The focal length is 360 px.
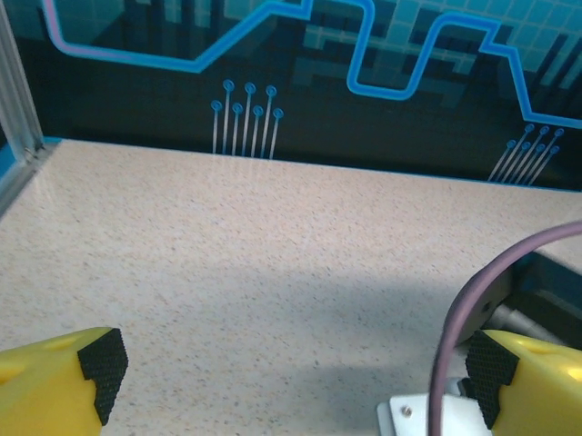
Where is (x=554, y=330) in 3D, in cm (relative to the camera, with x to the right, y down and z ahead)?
(12.5, 5.3, 16.6)

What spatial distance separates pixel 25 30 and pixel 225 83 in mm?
300

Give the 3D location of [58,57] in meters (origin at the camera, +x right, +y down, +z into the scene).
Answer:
(-0.366, -0.252, 0.552)

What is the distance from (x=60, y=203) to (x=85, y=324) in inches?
8.43

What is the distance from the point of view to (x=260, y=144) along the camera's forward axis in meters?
0.688

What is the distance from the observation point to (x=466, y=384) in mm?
260

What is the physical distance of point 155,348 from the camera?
36.5cm

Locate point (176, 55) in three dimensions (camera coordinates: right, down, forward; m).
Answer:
(-0.184, -0.261, 0.568)

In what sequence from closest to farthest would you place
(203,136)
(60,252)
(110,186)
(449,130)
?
(60,252), (110,186), (203,136), (449,130)

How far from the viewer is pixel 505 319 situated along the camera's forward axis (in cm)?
17.7

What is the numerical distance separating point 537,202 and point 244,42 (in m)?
0.677

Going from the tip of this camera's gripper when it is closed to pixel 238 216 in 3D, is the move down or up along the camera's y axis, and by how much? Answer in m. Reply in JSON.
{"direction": "up", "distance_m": 0.036}

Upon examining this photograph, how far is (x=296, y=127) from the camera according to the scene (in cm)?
67.2

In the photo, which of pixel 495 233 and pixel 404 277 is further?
pixel 495 233

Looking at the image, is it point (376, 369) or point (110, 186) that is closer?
point (376, 369)

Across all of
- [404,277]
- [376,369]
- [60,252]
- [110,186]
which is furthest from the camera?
[110,186]

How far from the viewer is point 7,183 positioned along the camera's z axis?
520mm

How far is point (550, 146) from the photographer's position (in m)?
0.759

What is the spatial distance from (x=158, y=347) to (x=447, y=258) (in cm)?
43.5

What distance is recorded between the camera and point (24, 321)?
0.361 m

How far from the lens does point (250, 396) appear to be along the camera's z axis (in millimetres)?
345

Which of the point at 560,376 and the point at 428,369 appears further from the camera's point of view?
the point at 428,369

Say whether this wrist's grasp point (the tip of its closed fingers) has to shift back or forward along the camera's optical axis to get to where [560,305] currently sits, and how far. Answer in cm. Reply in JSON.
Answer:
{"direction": "forward", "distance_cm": 6.6}

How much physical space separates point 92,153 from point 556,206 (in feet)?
3.034

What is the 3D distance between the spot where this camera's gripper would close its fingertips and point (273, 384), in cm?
29.8

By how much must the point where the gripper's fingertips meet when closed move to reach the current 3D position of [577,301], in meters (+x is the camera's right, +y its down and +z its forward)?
(0.133, 0.005, 0.071)

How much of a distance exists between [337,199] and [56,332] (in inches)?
17.47
